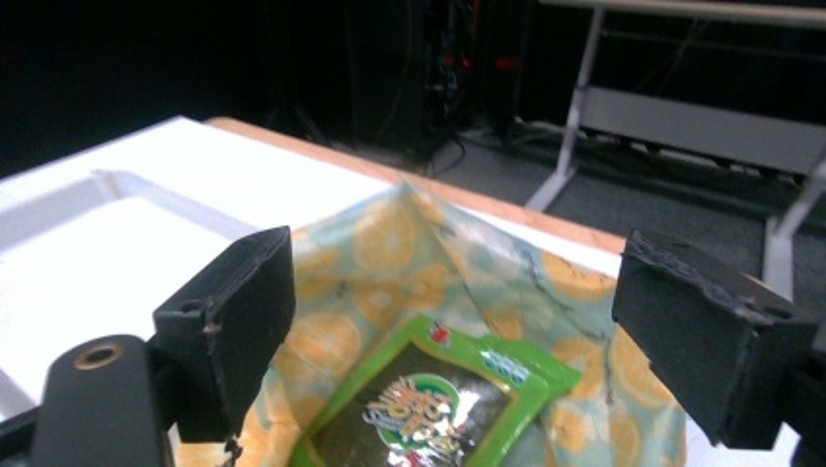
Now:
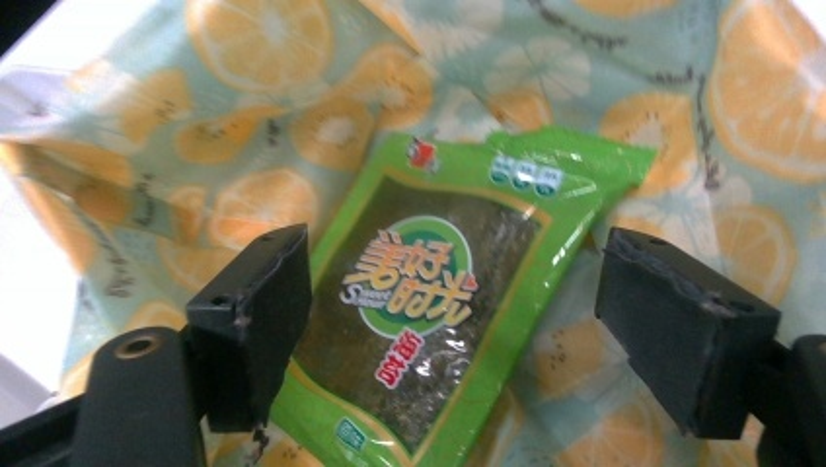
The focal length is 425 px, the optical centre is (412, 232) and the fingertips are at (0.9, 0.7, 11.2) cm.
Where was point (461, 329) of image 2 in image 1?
[452, 457]
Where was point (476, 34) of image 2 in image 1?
[498, 281]
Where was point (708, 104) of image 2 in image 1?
[610, 355]
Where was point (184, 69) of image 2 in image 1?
[342, 249]
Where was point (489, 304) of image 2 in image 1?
[472, 445]
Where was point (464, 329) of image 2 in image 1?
[454, 457]
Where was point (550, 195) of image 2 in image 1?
[520, 383]
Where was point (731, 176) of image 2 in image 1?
[618, 398]
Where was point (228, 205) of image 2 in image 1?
[301, 328]
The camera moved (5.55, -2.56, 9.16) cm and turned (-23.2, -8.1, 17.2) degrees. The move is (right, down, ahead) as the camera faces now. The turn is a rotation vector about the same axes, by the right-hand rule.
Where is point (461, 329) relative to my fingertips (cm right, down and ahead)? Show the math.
Match in image 1: (452, 457)
Lens distortion: small
Corrected for the turn = (452, 457) rotated by (23.2, 8.1, -17.2) degrees = (542, 244)
Shift in y = 244 - 329 = -85 px
Pixels from centre = 244 - 232 = 12 px
Depth = (focal length * move down - pixels from centre * move ahead) / shift = (425 * (-2.56) - 12 * 9.16) / (-85) = (-1088 - 109.92) / (-85) = -1197.92 / (-85) = 14.1 cm
Right of the camera = (x - centre x) * depth / focal length = (461 - 412) * 14.1 / 425 = 1.6 cm
Down from the camera = (y - centre y) * depth / focal length = (329 - 232) * 14.1 / 425 = 3.2 cm
Offset = (right, down, depth) - fingertips = (1.6, 3.2, 14.1) - (0.9, 0.7, 11.2) = (0.7, 2.5, 2.9) cm
Between the fingers? no
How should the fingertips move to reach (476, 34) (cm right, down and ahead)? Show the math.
Match in image 1: (498, 281)
Lens distortion: small
Corrected for the turn = (498, 281) rotated by (23.2, 8.1, -17.2) degrees = (553, 65)
Shift in x = 553 - 476 = 77 px
Pixels from centre = 553 - 412 = 141 px
Depth = (focal length * move right - pixels from centre * move ahead) / shift = (425 * 5.55 - 141 * 9.16) / 77 = (2358.75 - 1291.56) / 77 = 1067.19 / 77 = 13.9 cm
Right of the camera = (x - centre x) * depth / focal length = (476 - 412) * 13.9 / 425 = 2.1 cm
Down from the camera = (y - centre y) * depth / focal length = (34 - 232) * 13.9 / 425 = -6.5 cm
Offset = (right, down, depth) - fingertips = (2.1, -6.5, 13.9) - (0.9, 0.7, 11.2) = (1.2, -7.2, 2.7) cm
Between the fingers? no
